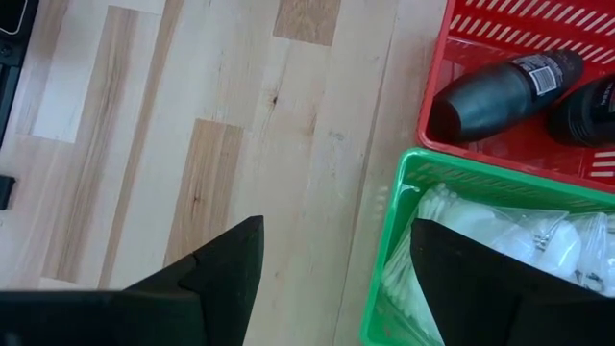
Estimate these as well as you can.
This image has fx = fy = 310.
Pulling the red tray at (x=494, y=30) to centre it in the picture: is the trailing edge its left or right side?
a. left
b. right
b.
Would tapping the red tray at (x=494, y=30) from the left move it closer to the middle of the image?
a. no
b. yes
a.
